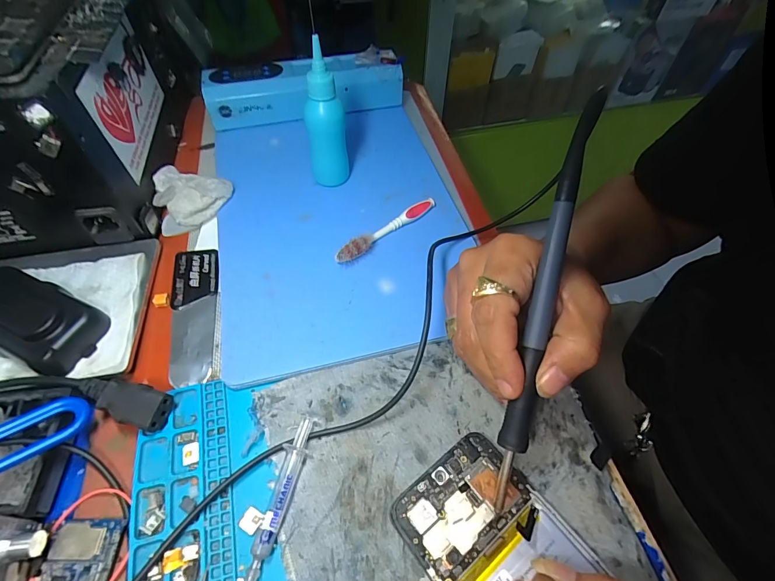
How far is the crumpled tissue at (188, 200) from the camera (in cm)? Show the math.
Edge pixels: (153, 197), (231, 197)
True size across the line of sight ≈ 6.8 cm
Apparent size = 231 - 153 = 78 px
Focal length ≈ 390 px
Depth = focal length * true size / apparent size = 390 * 6.8 / 78 = 34.0 cm
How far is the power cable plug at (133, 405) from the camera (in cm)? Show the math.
Edge pixels: (80, 384), (169, 418)
True size across the line of sight ≈ 5.9 cm
Apparent size = sqrt((169 - 80)^2 + (418 - 384)^2) = 95 px
Depth = focal length * true size / apparent size = 390 * 5.9 / 95 = 24.2 cm
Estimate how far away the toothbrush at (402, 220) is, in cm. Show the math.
Edge pixels: (335, 259), (435, 203)
True size across the line of sight ≈ 9.8 cm
Apparent size = sqrt((435 - 335)^2 + (259 - 203)^2) = 115 px
Depth = focal length * true size / apparent size = 390 * 9.8 / 115 = 33.2 cm
